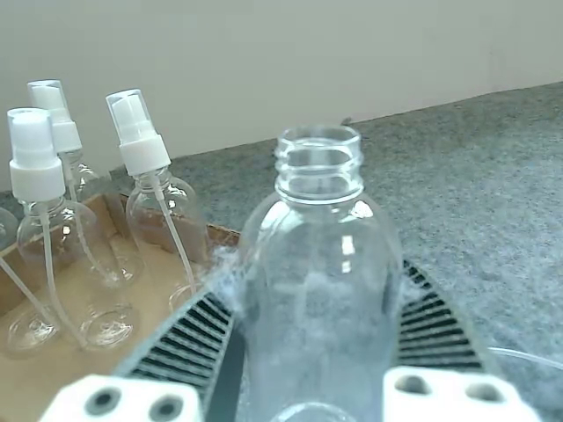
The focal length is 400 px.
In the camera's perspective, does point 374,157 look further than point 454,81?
No

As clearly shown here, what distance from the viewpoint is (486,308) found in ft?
0.827

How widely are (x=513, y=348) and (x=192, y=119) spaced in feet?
1.180

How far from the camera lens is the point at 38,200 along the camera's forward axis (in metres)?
0.197

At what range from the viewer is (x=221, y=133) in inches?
17.89

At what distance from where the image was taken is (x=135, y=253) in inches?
12.89

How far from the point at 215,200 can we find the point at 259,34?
0.179 meters

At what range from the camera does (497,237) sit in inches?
11.98

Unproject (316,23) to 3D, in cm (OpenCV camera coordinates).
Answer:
(3.7, -19.6, 42.0)

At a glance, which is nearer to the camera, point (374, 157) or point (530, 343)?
point (530, 343)

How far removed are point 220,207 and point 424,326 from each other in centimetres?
29.1

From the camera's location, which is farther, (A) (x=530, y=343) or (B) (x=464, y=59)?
(B) (x=464, y=59)

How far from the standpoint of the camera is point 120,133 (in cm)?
20.5

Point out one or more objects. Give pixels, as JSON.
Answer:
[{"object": "uncapped bottle", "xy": [318, 236]}]

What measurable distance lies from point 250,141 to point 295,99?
0.071m

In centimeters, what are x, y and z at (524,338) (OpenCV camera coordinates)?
(14.2, 7.5, 23.3)

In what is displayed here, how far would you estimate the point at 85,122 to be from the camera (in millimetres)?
412

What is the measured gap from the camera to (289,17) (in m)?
0.410
